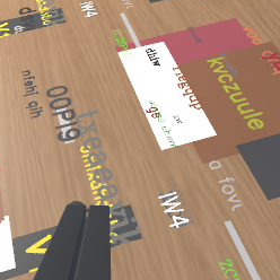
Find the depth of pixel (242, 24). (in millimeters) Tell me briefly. Roughly 304 millimetres.
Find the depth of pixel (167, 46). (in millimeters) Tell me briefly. Roughly 293 millimetres.
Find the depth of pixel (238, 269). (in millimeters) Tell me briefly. Roughly 194 millimetres.
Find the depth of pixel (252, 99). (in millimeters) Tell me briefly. Roughly 258 millimetres.
